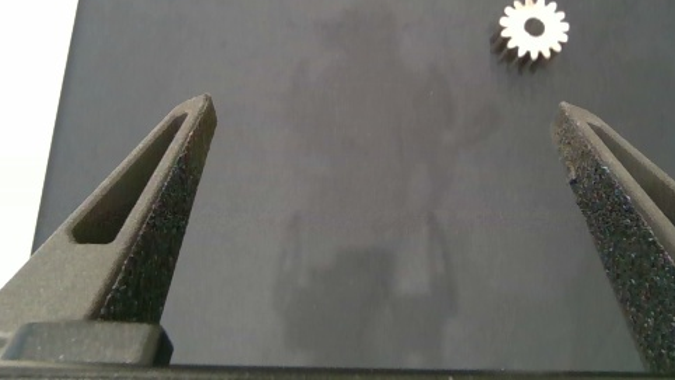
Question: If I'm looking through this camera, how far away is the pale silver blunt-toothed larger gear?
1. 24.0 cm
2. 34.4 cm
Answer: 2. 34.4 cm

Question: Before the grasp: does the pale silver blunt-toothed larger gear fit within a 2 cm grip aperture?
1. No
2. Yes
Answer: 1. No

